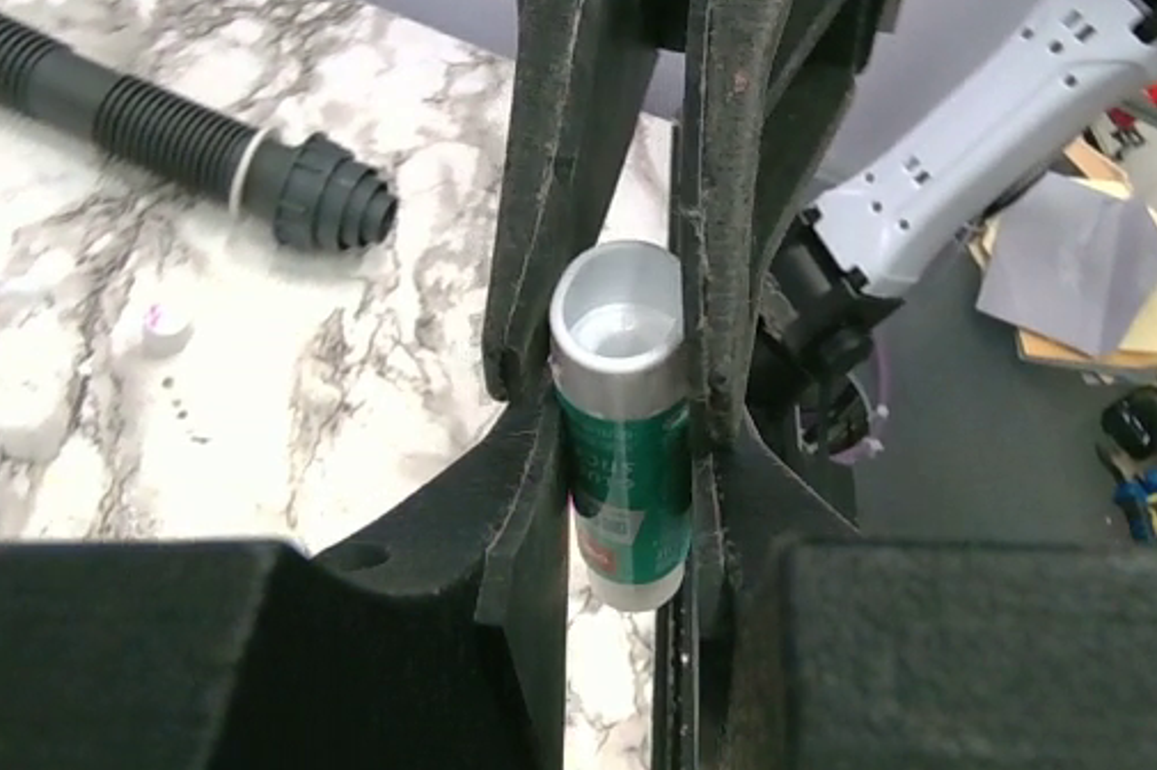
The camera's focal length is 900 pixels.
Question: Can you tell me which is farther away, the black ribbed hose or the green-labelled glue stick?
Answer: black ribbed hose

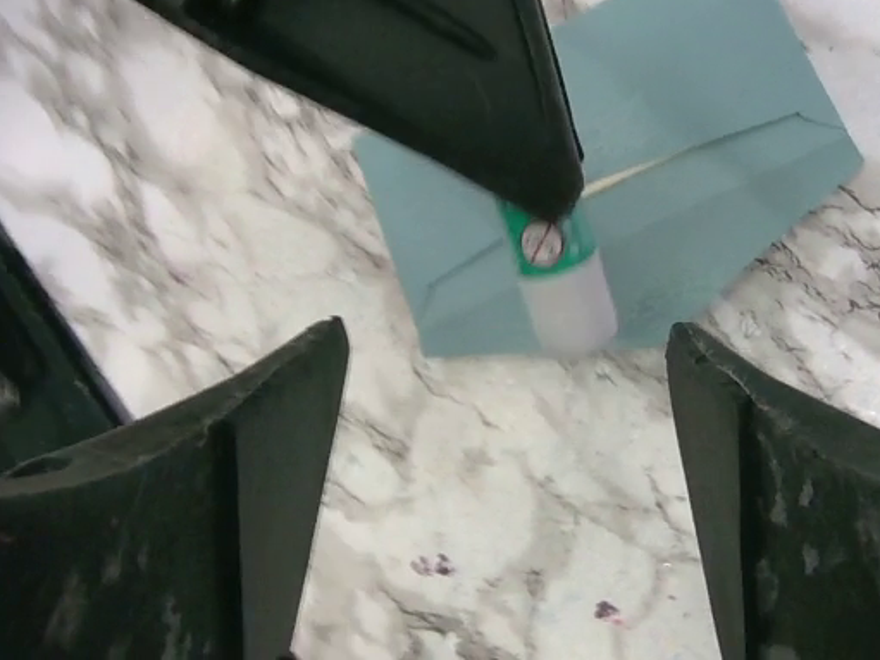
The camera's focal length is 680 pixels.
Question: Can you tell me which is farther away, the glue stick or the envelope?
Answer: envelope

